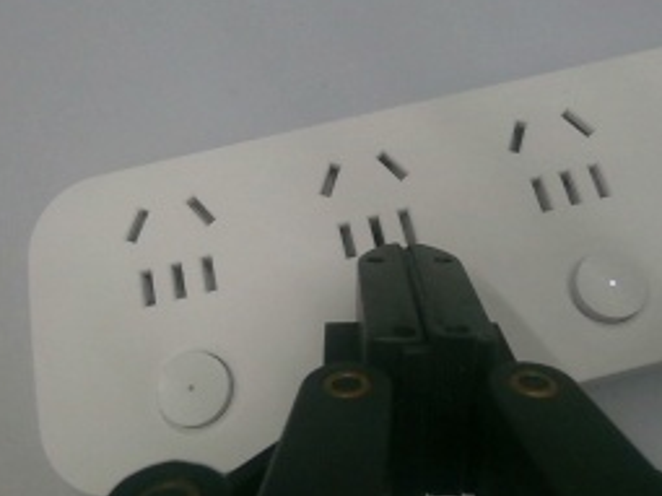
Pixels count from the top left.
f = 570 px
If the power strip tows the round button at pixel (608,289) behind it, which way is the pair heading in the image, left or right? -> left
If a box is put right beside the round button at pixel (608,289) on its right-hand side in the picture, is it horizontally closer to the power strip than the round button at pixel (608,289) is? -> no
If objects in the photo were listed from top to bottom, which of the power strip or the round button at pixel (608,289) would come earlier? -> the power strip
